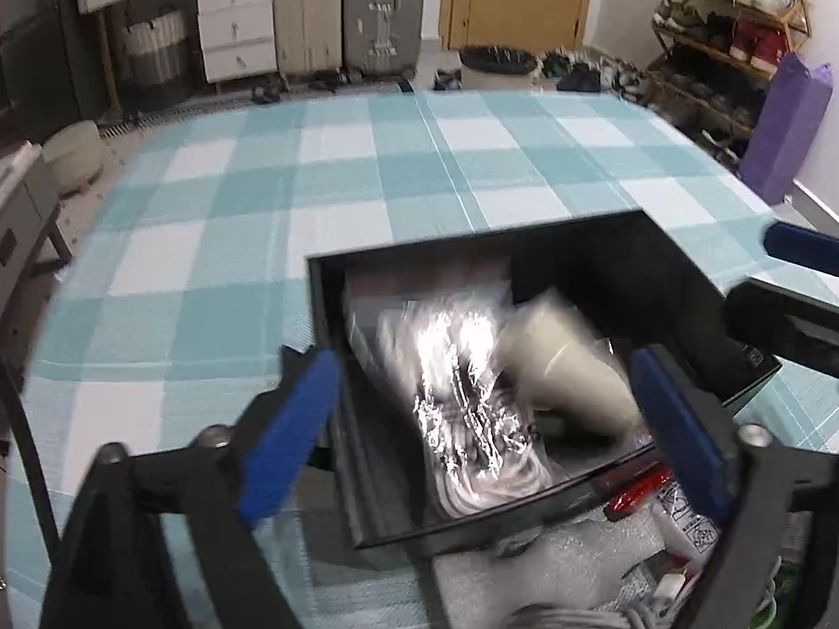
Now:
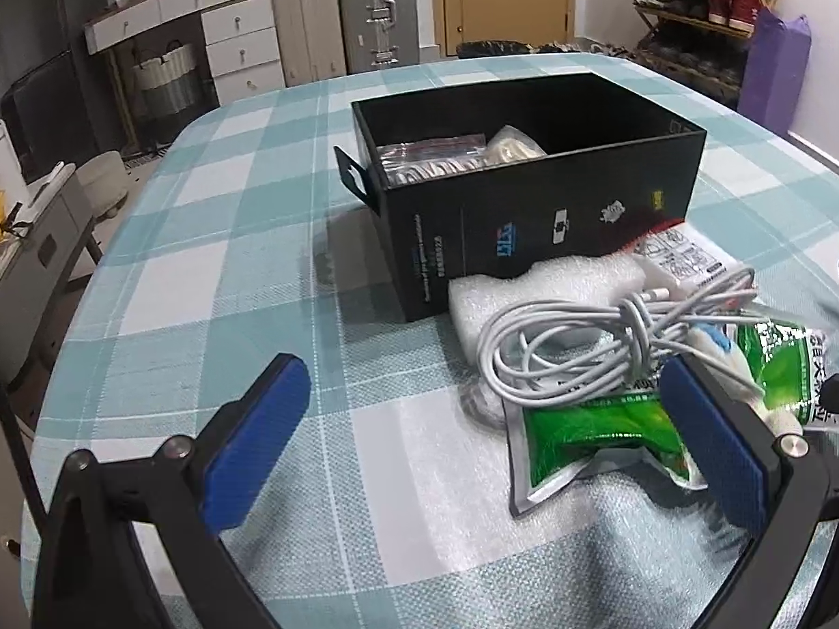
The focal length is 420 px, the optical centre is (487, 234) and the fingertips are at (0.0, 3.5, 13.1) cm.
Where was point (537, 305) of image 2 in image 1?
[537, 613]
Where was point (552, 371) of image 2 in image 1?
out of view
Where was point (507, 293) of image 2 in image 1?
[504, 580]
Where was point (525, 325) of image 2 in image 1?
out of view
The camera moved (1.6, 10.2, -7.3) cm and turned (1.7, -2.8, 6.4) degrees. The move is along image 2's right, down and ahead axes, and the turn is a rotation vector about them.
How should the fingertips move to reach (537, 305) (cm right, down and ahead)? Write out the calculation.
In image 1: (537, 613)
Lens distortion: too large to triangulate
Depth ≈ 16.3 cm
Right of the camera = (x - centre x) * depth / focal length = (537 - 487) * 16.3 / 420 = 1.9 cm
Down from the camera = (y - centre y) * depth / focal length = (305 - 234) * 16.3 / 420 = 2.8 cm
From the fingertips = (right, down, depth) - fingertips = (1.9, 2.8, 16.3) - (0.0, 3.5, 13.1) = (1.9, -0.7, 3.2) cm
Would the fingertips close on that exact spot? no
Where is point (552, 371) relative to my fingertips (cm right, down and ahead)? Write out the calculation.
In image 1: out of view, so can't triangulate
Depth ≈ 14.4 cm
Right of the camera ≈ 2.3 cm
Down from the camera ≈ 4.9 cm
From the fingertips = (right, down, depth) - fingertips = (2.3, 4.9, 14.4) - (0.0, 3.5, 13.1) = (2.3, 1.4, 1.3) cm
Would the fingertips close on that exact spot? maybe
